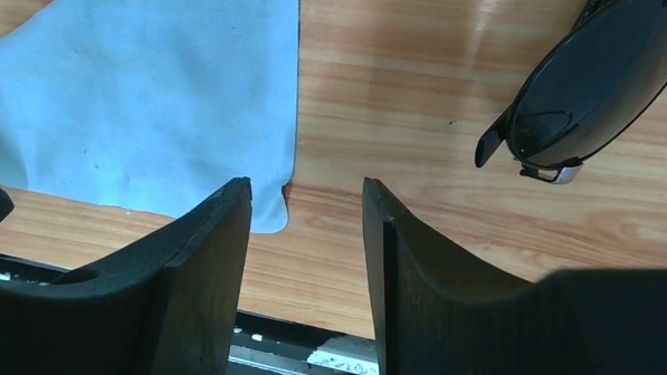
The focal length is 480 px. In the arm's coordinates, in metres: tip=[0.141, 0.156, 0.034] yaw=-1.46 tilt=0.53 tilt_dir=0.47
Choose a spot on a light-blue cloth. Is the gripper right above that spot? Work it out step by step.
Light-blue cloth: pixel (132, 94)
Spot straight below the gripper: (320, 163)
Offset right in the picture ≈ -0.069 m
Offset up in the picture ≈ 0.022 m
Picture right, in the arm's axes = (cos(yaw), sin(yaw)) = (cos(-1.46), sin(-1.46)) = (0.111, -0.994)
Picture up, in the arm's axes = (-sin(yaw), cos(yaw)) = (0.994, 0.111)
Move = offset right × picture right + offset up × picture up = -0.069 × (0.111, -0.994) + 0.022 × (0.994, 0.111) = (0.014, 0.071) m
New position = tip + move = (0.141, 0.156) + (0.014, 0.071) = (0.155, 0.227) m
Distance to move = √(0.014² + 0.071²) = 0.072 m
Lined up (within 0.02 m)? 0.072 ≥ 0.02, so no
